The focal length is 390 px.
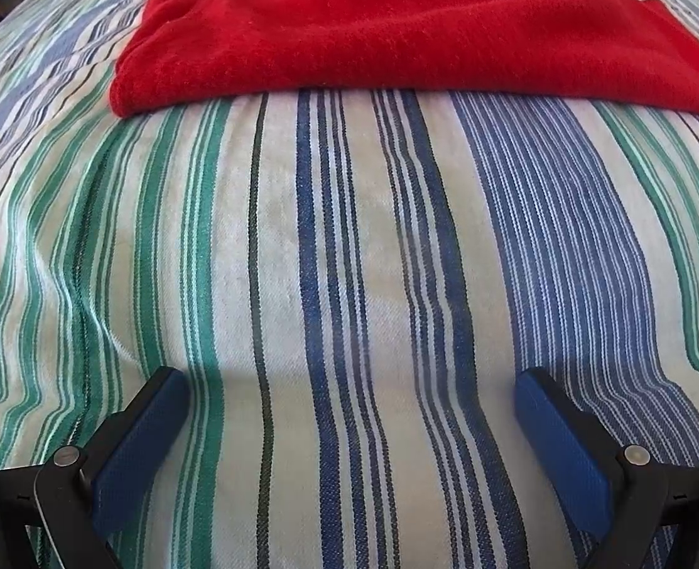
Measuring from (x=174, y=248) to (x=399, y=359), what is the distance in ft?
0.232

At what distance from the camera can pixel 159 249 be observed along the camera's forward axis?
10.5 centimetres

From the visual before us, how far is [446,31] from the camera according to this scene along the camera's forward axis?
0.122 meters

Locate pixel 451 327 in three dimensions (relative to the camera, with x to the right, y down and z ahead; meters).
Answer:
(0.026, 0.011, 0.098)

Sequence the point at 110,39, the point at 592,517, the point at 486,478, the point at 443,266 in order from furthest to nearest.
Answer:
the point at 110,39, the point at 443,266, the point at 486,478, the point at 592,517

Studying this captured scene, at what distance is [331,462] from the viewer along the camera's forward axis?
84 millimetres

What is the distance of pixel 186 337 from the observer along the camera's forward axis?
0.099 metres

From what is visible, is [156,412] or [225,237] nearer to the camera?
[156,412]

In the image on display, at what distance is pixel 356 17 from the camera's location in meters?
0.140

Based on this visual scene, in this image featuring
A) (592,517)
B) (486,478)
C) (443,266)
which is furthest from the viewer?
(443,266)

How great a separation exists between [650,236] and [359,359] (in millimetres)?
106

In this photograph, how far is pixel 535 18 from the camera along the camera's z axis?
0.413 feet

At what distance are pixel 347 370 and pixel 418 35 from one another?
0.119 meters

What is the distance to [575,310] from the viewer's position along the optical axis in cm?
9.9

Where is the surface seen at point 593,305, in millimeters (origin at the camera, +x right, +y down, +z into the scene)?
(72, 7, 99)

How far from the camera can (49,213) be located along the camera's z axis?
0.104m

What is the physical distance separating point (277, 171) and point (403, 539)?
10.6 centimetres

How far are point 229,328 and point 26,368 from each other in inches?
2.76

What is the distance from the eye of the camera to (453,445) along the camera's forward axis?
0.282 feet

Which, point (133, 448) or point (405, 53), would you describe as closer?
point (133, 448)

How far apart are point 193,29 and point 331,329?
15.0 centimetres

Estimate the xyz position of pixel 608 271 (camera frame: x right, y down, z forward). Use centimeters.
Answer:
(8.0, -0.3, 10.1)

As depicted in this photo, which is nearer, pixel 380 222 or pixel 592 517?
pixel 592 517
